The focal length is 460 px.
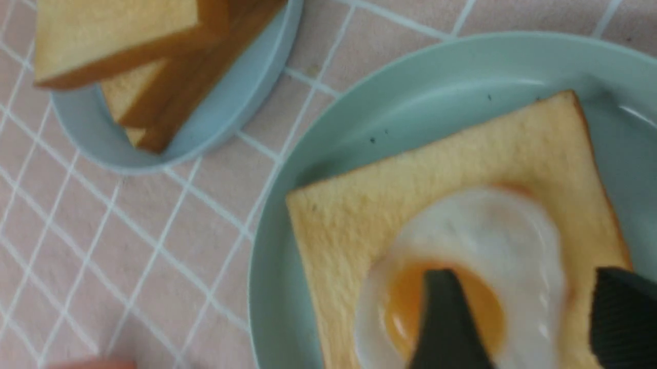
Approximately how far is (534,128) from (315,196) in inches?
3.52

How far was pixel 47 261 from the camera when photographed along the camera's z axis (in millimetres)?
320

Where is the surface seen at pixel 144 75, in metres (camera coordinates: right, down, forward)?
(-0.093, -0.056, 0.224)

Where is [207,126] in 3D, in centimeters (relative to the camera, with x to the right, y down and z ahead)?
(-6.9, -3.5, 24.6)

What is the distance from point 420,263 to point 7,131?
1.161 ft

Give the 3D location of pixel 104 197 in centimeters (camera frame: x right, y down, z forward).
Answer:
(-14.8, 0.3, 29.7)

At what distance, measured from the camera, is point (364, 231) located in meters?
0.19

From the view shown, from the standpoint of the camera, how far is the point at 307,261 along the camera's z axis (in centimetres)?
20.0

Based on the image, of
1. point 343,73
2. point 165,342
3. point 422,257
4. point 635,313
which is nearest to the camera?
point 635,313

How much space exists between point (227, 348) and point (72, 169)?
17.3 centimetres

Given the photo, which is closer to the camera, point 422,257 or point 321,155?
point 422,257

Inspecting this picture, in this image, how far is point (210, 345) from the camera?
247 mm

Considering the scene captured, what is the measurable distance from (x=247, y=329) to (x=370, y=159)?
10.9cm

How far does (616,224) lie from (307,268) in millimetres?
116

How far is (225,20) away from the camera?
8.15 inches

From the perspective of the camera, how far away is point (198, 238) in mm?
257

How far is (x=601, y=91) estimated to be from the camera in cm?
15.8

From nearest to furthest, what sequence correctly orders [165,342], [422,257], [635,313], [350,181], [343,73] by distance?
[635,313]
[422,257]
[350,181]
[343,73]
[165,342]

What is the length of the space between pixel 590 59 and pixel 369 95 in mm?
82

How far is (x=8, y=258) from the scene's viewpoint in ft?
1.13

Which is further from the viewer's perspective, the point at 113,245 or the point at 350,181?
the point at 113,245

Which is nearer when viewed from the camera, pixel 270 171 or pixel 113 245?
pixel 270 171

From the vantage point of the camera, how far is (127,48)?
0.21m
